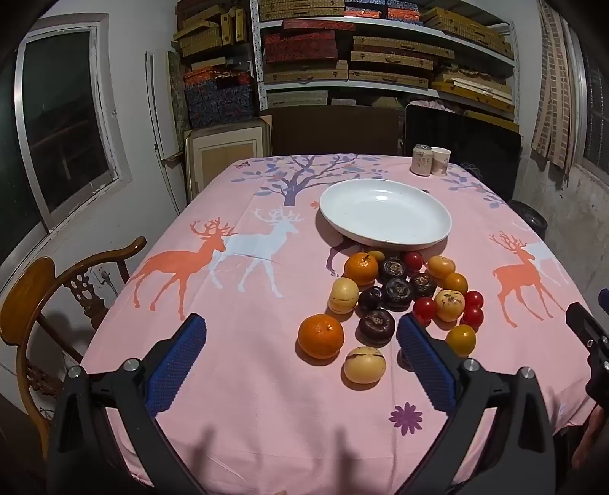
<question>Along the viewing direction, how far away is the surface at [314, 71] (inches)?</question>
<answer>45 inches</answer>
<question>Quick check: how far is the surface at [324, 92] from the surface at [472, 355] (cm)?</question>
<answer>156 centimetres</answer>
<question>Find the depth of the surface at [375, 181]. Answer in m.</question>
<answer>0.51 metres</answer>
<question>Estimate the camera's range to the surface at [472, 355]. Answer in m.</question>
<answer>0.20 metres</answer>
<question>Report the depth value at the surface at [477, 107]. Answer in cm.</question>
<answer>105 centimetres</answer>
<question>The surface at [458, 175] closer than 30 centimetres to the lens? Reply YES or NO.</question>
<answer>NO</answer>
